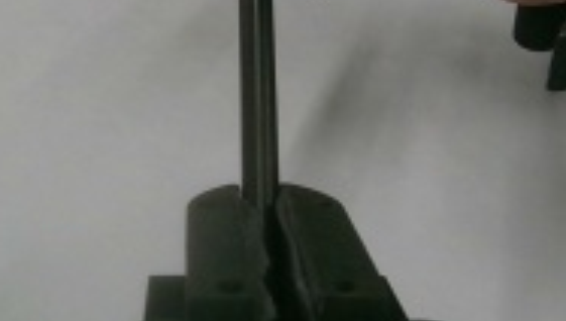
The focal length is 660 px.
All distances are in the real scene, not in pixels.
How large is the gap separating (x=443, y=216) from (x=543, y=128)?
0.099 meters

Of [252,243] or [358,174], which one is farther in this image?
[358,174]

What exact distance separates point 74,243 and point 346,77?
171 mm

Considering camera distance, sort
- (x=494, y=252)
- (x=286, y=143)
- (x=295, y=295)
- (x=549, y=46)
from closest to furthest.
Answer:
1. (x=295, y=295)
2. (x=494, y=252)
3. (x=286, y=143)
4. (x=549, y=46)

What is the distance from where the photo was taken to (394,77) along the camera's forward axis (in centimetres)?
33.9

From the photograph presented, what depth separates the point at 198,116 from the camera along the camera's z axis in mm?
275

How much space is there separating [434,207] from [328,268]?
0.189m

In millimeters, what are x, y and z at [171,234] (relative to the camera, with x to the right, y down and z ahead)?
(-38, 25, 219)

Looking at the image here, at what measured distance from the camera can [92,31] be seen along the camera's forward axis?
0.306m

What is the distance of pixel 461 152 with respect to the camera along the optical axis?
30.0 centimetres

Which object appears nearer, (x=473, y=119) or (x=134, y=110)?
(x=134, y=110)

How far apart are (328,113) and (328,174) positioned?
4.3cm

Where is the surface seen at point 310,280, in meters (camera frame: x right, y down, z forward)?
(0.003, 0.015, 0.083)

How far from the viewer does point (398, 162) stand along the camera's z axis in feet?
0.931

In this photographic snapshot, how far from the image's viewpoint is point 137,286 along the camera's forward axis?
0.199 metres

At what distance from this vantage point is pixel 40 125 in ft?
0.804

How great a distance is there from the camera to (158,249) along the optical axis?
21.2 cm

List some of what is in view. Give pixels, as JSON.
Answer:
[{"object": "rod", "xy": [252, 19]}]
